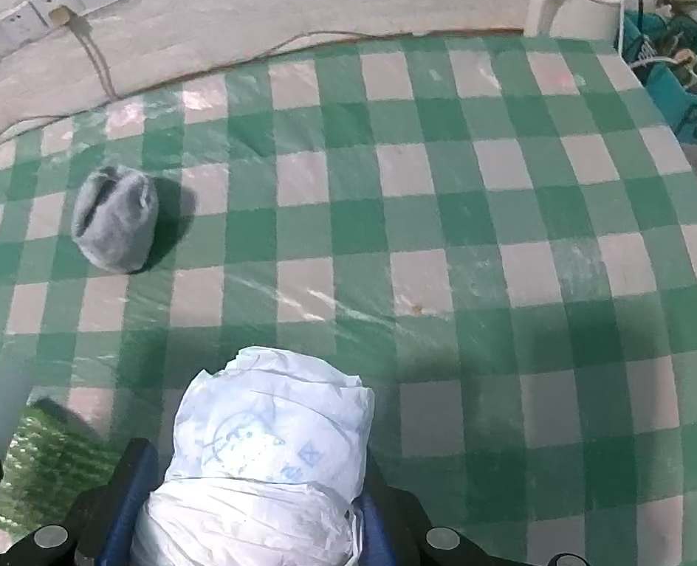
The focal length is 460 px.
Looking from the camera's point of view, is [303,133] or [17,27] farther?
[17,27]

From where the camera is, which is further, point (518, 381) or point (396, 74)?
point (396, 74)

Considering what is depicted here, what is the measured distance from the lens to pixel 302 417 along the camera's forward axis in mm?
85

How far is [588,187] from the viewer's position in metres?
0.244

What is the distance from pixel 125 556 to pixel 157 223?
0.741ft

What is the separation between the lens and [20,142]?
28.4 cm

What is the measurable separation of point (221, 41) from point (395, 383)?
800 mm

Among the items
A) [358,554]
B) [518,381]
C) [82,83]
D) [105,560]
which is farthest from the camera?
[82,83]

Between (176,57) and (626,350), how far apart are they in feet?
2.894

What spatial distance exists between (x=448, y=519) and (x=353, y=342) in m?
0.097

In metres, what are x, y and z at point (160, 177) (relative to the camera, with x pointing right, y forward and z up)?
(-0.117, 0.270, 0.071)

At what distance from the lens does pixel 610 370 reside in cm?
20.3

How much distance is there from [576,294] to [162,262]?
0.761 ft

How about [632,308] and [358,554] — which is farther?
[632,308]

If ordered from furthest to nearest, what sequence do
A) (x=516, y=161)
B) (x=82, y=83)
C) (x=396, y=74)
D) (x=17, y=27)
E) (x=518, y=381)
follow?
(x=82, y=83), (x=17, y=27), (x=396, y=74), (x=516, y=161), (x=518, y=381)

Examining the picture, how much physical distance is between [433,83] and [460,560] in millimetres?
277

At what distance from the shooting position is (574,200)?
0.243m

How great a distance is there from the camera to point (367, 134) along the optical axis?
271 millimetres

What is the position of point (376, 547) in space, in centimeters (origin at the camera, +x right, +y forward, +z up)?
(0.8, 7.7, -5.0)

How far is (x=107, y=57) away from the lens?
73.4cm

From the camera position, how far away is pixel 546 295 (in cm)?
22.4

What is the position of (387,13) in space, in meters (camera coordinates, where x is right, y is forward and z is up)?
(0.100, 0.766, 0.514)

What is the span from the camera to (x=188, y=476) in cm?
8.1
